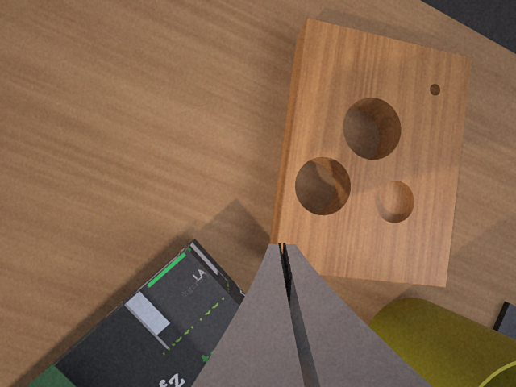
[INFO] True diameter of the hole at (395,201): 24 mm
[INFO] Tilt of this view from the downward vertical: 8 degrees
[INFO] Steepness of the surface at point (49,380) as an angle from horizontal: 71 degrees
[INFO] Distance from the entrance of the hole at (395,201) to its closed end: 6 mm
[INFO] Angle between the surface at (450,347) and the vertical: 2 degrees
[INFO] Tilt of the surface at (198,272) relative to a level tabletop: 0 degrees
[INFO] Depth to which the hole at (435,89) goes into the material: 3 mm
